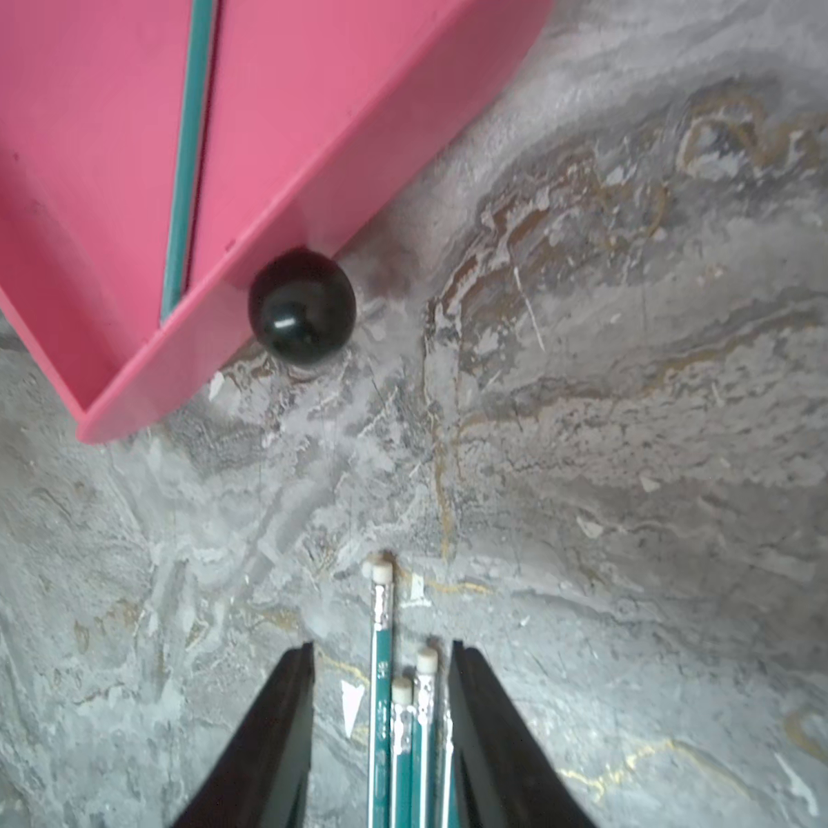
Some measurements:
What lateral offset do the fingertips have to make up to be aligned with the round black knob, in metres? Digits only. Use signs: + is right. -0.023
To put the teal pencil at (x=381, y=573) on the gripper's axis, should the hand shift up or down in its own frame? down
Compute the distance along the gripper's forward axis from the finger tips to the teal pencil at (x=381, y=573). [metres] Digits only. 0.059
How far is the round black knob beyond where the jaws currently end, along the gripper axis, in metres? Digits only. 0.059
